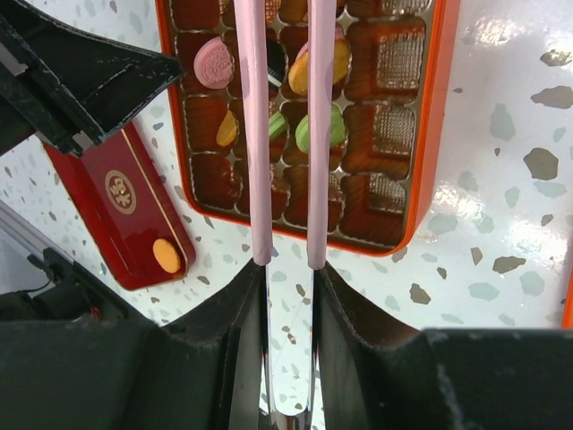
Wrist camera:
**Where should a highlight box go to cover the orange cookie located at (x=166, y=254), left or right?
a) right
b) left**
b)

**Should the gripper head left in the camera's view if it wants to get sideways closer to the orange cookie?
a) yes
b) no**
a)

